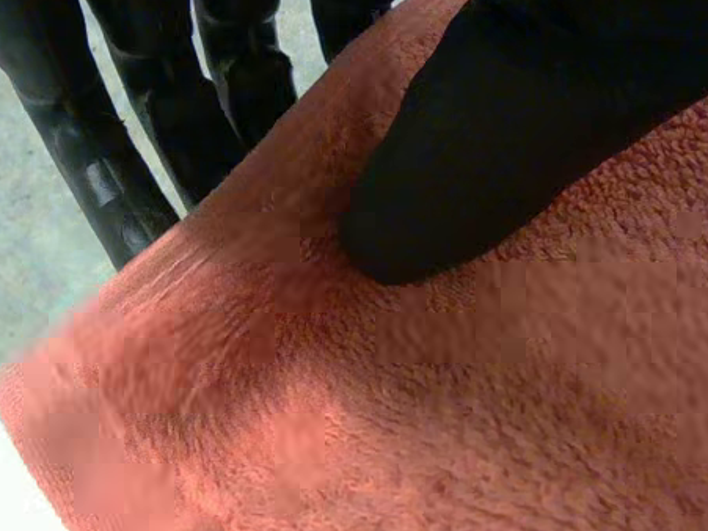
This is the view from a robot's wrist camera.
Work out how far point [52, 267] is from the camera's viewpoint.
49.3 centimetres
How far is point [19, 145] from me, looking through this camera?
47.2 centimetres
Is the gap between the camera and point [47, 263] smaller than 20 centimetres?
no
Give the depth of point [10, 261] relative to the camera.
48.4 centimetres
What's the distance from my viewpoint to point [71, 272]?
49.7 centimetres
Could you estimate how far point [58, 197] is from the camera?
48.5 centimetres
What's the distance between point [44, 305] and point [71, 272]?
3.6 centimetres
Give me the range from the camera to point [44, 305].
49.6 centimetres
